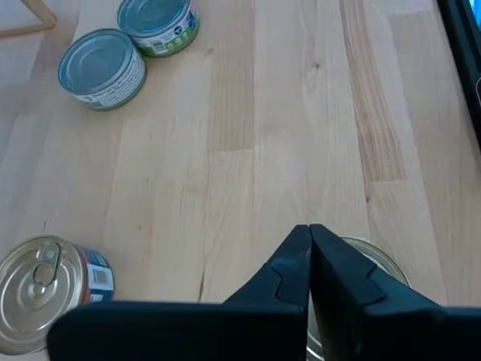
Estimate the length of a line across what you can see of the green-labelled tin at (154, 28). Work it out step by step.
Real size ≈ 8.2 cm
Edges: (120, 28), (198, 28)
Size in pixels = 198 − 120 = 78 px
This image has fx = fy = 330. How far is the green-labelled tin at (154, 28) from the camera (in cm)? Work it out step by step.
Depth = focal length × real size / size in pixels = 330 × 8.2 / 78 = 34.7 cm
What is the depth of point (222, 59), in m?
0.345
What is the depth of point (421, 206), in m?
0.255
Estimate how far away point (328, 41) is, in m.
0.330
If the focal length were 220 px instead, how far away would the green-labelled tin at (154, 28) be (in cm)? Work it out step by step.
Depth = focal length × real size / size in pixels = 220 × 8.2 / 78 = 23.1 cm
